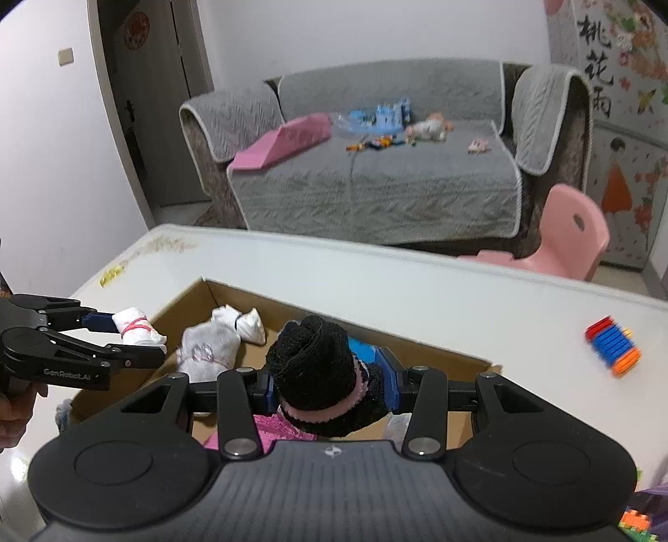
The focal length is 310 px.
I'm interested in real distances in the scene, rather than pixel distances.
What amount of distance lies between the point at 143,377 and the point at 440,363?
0.288m

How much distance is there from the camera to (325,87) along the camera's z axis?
4.355ft

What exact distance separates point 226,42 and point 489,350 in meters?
2.079

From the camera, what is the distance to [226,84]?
1.588 m

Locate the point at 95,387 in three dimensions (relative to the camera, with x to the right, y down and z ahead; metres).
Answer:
(-0.155, 0.067, 0.149)

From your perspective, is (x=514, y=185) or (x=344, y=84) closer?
(x=514, y=185)

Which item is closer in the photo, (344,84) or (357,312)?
(357,312)

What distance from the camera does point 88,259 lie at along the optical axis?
3.768ft

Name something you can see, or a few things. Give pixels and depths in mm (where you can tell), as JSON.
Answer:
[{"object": "box", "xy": [395, 341], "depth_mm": 229}, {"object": "counter", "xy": [417, 287], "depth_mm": 337}, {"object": "coloured blocks", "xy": [612, 345]}]

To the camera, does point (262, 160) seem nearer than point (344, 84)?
Yes

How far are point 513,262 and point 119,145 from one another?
5.662ft

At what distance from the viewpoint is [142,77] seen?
152.9cm

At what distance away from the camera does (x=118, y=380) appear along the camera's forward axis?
24.4cm

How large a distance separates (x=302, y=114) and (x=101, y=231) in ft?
3.872

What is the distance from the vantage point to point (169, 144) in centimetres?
185.6

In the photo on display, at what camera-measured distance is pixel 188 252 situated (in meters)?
0.496

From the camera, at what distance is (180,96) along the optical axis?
159.2 cm

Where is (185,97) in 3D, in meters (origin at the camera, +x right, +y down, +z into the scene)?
(-0.978, -1.232, 1.592)
